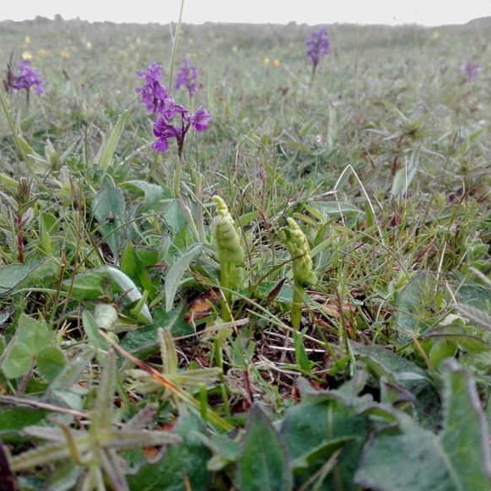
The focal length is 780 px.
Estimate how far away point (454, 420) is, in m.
0.176
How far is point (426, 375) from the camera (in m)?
0.214
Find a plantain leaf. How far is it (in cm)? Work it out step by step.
Location: (178, 274)
Edges: (165, 309), (195, 244)
Span in the image = √((195 - 165)² + (309 - 244)²) = 72 px
True span ≈ 2.2 cm
Depth = focal length · true span / span in the image = 780 · 2.2 / 72 = 23.8 cm
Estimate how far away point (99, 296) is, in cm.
25.2
